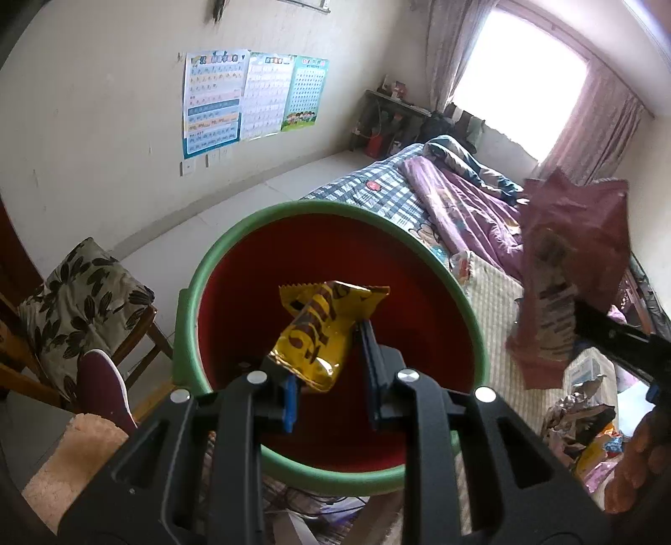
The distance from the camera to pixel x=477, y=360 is 0.6 ft.
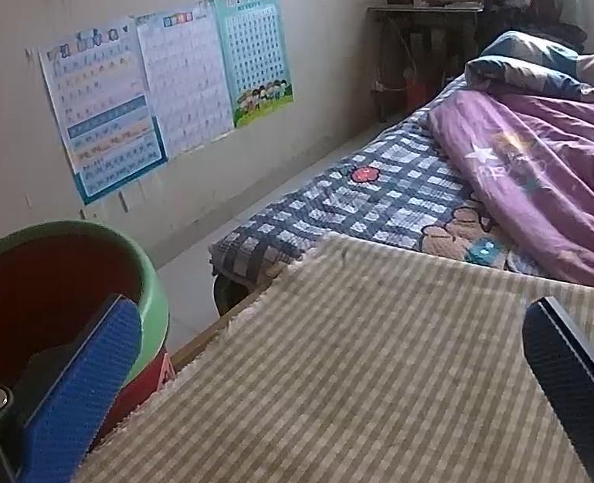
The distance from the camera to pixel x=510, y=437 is 0.8 ft.
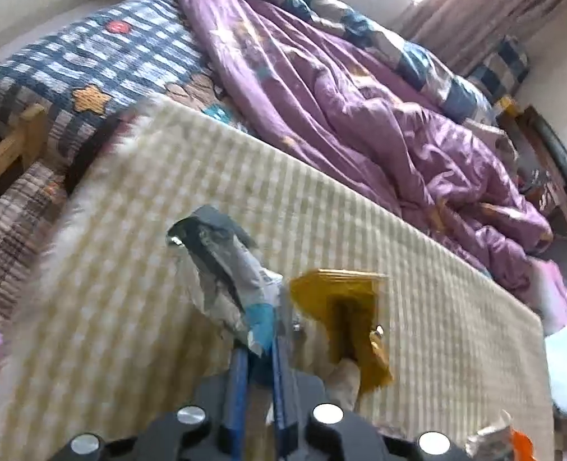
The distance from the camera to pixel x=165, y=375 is 0.4 ft.
